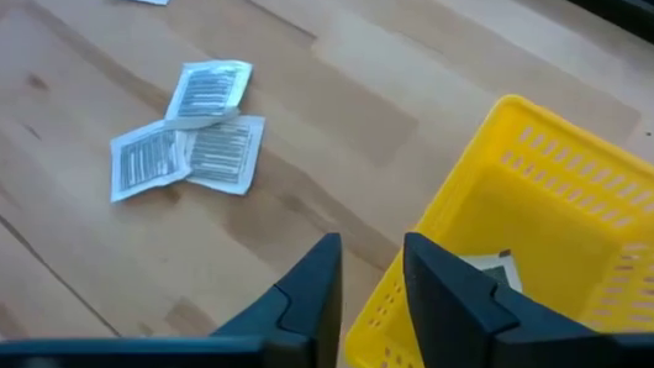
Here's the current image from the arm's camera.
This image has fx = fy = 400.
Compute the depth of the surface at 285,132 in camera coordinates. 27.0 centimeters.
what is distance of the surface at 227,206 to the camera 25.9 centimeters.
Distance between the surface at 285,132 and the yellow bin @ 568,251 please 18.8 centimeters.
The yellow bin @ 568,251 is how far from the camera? 22.5 centimeters.
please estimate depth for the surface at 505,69 26.7 centimeters.
